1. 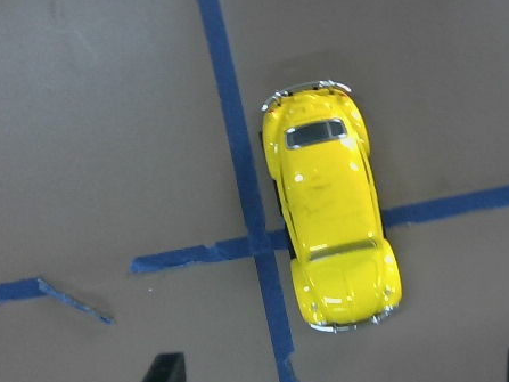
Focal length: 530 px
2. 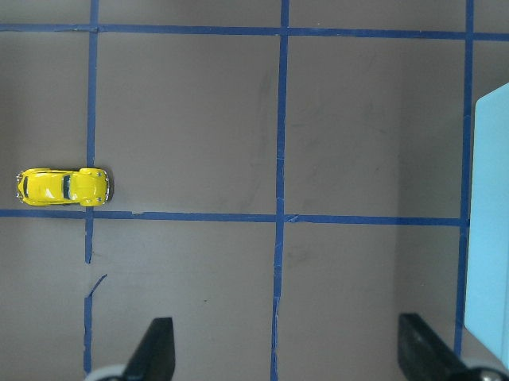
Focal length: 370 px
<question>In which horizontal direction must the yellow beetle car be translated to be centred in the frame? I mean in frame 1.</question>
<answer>Left</answer>
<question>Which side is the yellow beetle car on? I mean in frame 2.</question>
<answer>Left</answer>
